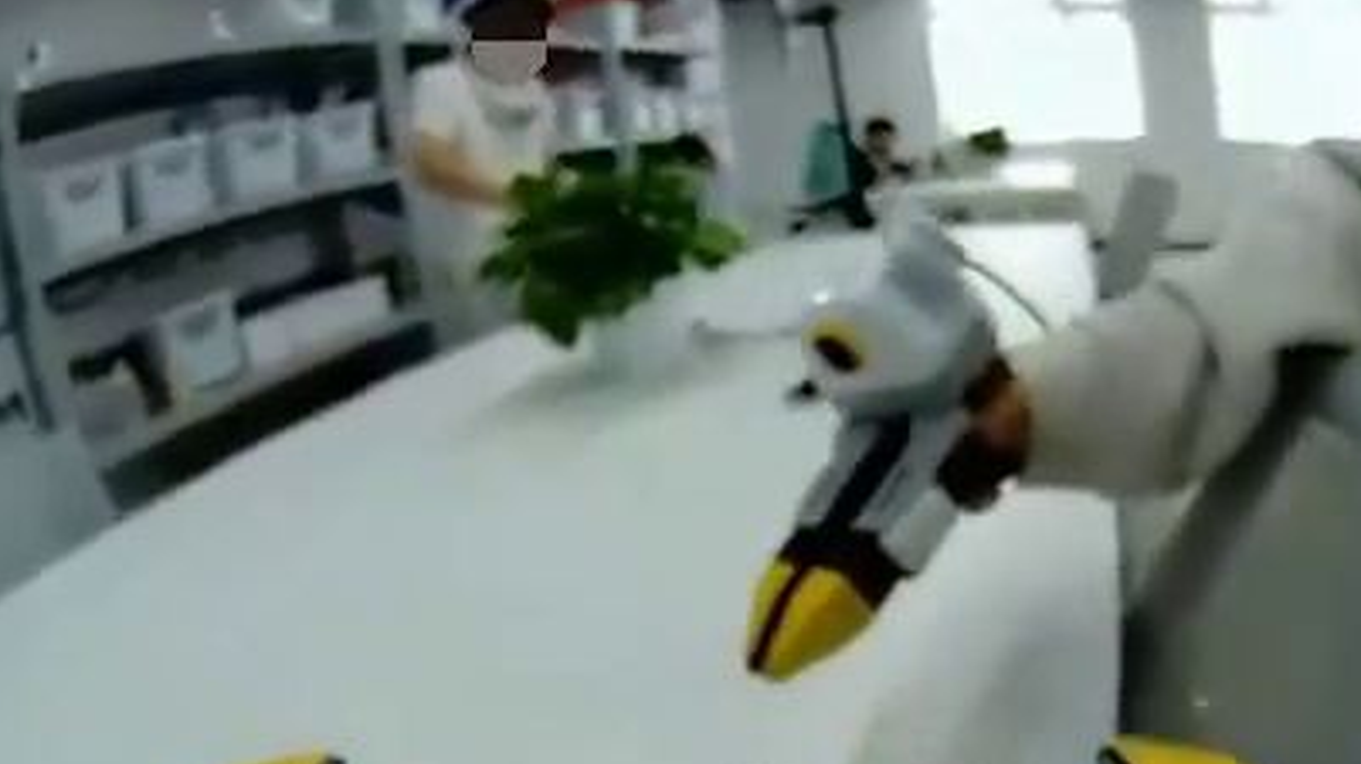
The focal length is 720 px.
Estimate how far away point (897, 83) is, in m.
4.834
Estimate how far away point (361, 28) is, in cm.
221.7
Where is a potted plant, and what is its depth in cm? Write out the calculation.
Location: (599, 239)
Edges: (537, 329), (669, 165)
Size in the image = √((669 − 537)² + (329 − 165)²) = 211 px
Actual size ≈ 28.4 cm
Distance = focal length × actual size / size in the image = 720 × 28.4 / 211 = 96.9 cm
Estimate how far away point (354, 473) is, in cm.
82.4
